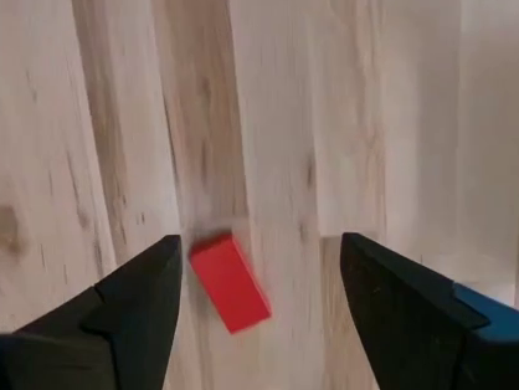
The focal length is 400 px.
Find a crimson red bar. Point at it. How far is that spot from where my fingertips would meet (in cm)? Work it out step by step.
Where the fingertips would meet: pixel (268, 249), depth ~ 10.9 cm
Crimson red bar: pixel (230, 282), depth ~ 24.9 cm
Ahead = object depth - fingertip depth = 24.9 - 10.9 = 14.0 cm
Right of the fingertips ~ -1.0 cm
Down from the fingertips ~ 4.4 cm
Total distance = sqrt(ahead**2 + right**2 + down**2) = sqrt(14.0**2 + (-1.0)**2 + 4.4**2) = 14.7 cm
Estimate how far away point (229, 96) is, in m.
0.238
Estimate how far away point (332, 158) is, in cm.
24.9
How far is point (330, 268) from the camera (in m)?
0.265
